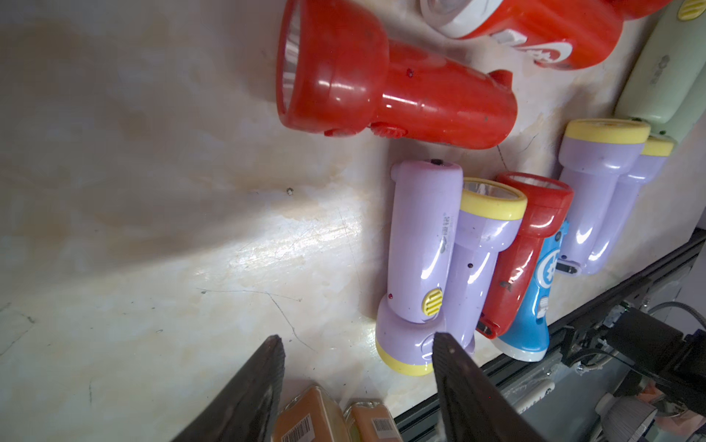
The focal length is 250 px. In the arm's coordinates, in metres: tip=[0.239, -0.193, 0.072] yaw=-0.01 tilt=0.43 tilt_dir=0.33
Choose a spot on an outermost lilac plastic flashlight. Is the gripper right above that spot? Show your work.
Outermost lilac plastic flashlight: at (420, 248)
Spot straight below the gripper: (315, 267)
Offset right in the picture ~ 0.050 m
Offset up in the picture ~ 0.017 m
Picture right, in the arm's axes = (cos(yaw), sin(yaw)) = (cos(-0.01), sin(-0.01)) = (1.000, -0.010)
Picture up, in the arm's axes = (-sin(yaw), cos(yaw)) = (0.010, 1.000)
Move = offset right * picture right + offset up * picture up = 0.050 * (1.000, -0.010) + 0.017 * (0.010, 1.000) = (0.050, 0.017) m
Goal = tip + move = (0.239, -0.193) + (0.050, 0.017) = (0.289, -0.176) m
Length of the move = sqrt(0.050**2 + 0.017**2) = 0.053 m
Lined up (within 0.02 m)? 0.053 >= 0.02, so no
